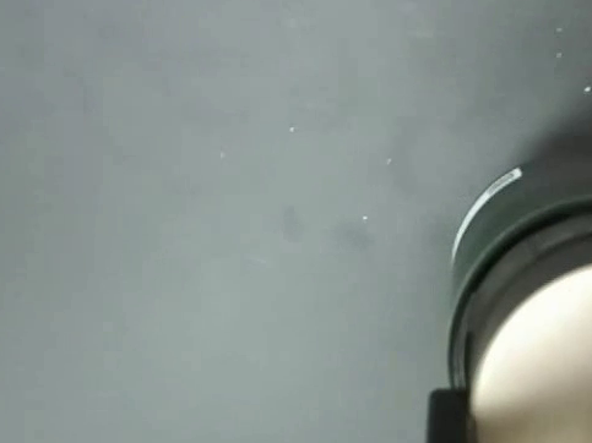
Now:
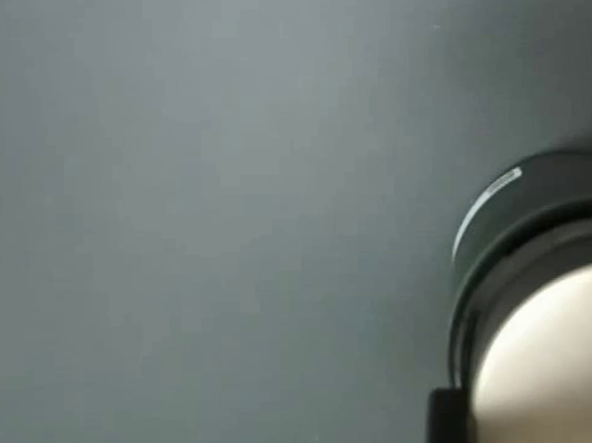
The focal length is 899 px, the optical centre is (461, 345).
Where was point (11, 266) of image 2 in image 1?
out of view
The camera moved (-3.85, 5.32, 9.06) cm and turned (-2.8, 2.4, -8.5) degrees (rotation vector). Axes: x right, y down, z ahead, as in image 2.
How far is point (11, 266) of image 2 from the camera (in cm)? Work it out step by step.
In image 1: out of view, so can't triangulate
Depth ≈ 27.0 cm
